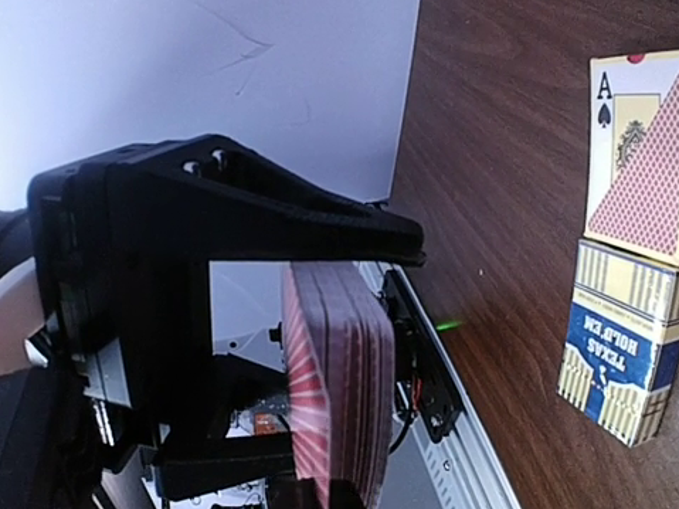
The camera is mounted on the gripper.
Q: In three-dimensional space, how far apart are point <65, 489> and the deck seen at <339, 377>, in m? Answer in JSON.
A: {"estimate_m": 0.057}
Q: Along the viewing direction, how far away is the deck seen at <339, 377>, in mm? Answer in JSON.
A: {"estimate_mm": 88}
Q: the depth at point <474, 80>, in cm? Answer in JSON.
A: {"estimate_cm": 35.5}
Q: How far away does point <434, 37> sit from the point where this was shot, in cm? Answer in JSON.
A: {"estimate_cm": 40.8}
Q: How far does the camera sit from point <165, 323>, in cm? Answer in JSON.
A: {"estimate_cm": 14.2}
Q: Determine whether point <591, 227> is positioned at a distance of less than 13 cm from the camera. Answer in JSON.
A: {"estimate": false}
